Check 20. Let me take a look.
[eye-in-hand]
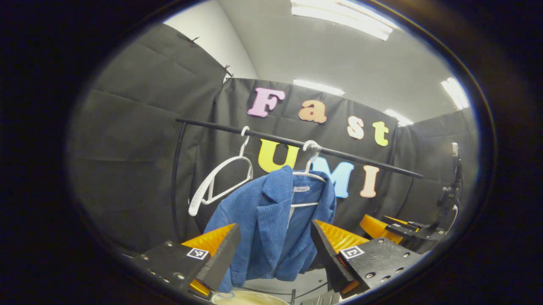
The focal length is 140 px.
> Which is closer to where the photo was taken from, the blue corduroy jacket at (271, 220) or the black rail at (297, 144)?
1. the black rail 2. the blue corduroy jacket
2. the blue corduroy jacket
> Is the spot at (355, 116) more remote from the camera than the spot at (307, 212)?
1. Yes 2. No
1. Yes
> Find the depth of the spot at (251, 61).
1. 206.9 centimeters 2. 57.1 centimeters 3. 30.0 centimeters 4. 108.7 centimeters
1. 206.9 centimeters
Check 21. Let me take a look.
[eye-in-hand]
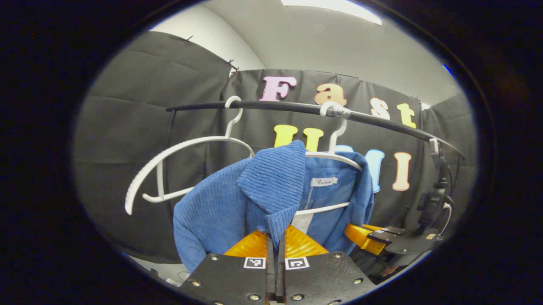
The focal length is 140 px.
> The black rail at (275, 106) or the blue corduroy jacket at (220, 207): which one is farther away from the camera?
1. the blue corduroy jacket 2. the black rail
2. the black rail
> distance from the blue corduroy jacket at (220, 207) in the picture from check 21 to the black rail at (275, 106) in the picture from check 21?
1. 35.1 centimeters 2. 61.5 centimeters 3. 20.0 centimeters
3. 20.0 centimeters
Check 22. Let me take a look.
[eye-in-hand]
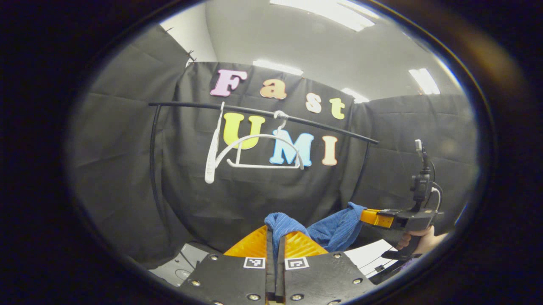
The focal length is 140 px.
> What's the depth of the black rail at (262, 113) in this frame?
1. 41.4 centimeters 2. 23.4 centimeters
1. 41.4 centimeters
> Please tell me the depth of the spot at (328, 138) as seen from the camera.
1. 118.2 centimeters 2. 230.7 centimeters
1. 118.2 centimeters
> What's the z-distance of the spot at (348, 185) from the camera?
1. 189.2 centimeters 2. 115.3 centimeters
2. 115.3 centimeters
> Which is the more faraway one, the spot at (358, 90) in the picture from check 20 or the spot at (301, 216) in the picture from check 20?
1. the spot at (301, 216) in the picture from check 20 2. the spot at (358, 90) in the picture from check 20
2. the spot at (358, 90) in the picture from check 20
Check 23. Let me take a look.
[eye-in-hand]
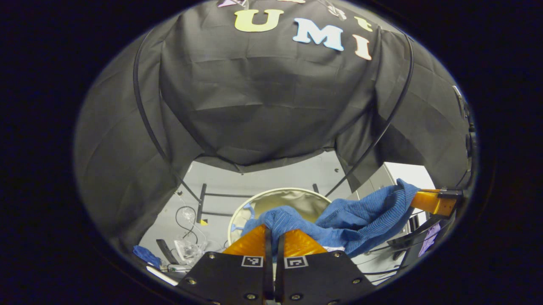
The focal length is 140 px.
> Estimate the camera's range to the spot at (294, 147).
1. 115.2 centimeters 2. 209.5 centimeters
1. 115.2 centimeters
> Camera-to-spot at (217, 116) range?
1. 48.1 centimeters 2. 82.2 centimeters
2. 82.2 centimeters
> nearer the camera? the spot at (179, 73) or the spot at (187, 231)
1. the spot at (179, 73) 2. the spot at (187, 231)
1. the spot at (179, 73)
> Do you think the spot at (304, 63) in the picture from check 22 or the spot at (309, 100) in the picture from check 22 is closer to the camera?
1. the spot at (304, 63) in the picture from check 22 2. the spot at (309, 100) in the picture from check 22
2. the spot at (309, 100) in the picture from check 22
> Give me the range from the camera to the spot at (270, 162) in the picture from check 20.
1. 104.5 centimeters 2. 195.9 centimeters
1. 104.5 centimeters
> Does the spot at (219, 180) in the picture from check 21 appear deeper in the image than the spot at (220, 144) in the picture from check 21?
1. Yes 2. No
2. No
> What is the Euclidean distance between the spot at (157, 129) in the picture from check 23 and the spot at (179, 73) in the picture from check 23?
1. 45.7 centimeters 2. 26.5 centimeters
1. 45.7 centimeters
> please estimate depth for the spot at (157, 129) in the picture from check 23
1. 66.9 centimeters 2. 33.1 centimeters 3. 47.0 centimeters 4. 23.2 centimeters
1. 66.9 centimeters
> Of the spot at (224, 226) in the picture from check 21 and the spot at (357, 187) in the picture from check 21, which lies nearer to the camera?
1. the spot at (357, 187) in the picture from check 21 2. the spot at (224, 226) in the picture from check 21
2. the spot at (224, 226) in the picture from check 21
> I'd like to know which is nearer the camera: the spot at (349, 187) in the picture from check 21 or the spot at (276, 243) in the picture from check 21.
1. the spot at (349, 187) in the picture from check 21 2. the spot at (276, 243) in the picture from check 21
2. the spot at (276, 243) in the picture from check 21
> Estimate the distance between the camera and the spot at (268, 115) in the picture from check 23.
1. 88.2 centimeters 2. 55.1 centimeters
1. 88.2 centimeters
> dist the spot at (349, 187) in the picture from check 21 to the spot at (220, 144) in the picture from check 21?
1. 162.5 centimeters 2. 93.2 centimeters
2. 93.2 centimeters
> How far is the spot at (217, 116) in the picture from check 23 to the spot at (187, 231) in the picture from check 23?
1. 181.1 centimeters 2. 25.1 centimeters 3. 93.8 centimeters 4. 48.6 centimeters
3. 93.8 centimeters
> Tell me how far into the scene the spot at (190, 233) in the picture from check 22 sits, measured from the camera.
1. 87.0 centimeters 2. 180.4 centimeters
1. 87.0 centimeters
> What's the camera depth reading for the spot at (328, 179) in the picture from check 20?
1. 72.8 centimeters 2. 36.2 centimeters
2. 36.2 centimeters
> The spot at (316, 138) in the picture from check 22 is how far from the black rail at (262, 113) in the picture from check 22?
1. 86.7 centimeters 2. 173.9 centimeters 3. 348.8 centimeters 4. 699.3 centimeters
1. 86.7 centimeters
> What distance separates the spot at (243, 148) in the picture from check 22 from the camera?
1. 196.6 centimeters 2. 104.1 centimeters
2. 104.1 centimeters
